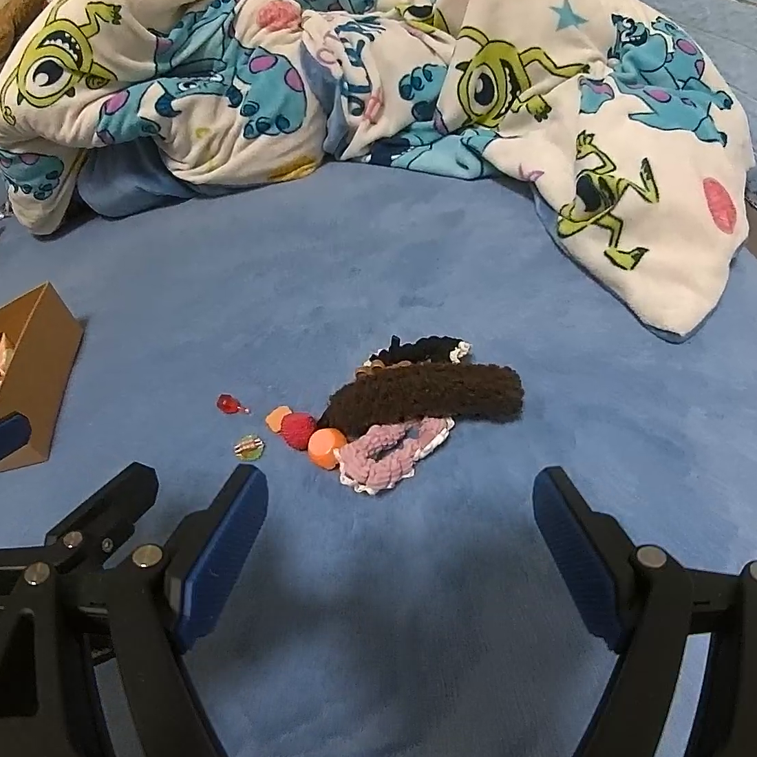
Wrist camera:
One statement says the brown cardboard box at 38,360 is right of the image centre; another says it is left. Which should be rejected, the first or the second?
The first

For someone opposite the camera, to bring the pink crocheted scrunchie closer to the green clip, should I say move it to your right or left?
Right

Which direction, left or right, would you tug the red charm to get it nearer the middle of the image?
Right

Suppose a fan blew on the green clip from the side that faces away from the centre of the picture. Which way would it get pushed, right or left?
Right

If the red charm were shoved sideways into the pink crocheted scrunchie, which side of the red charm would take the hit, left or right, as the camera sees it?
Right

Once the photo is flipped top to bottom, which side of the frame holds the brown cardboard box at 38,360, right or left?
Left

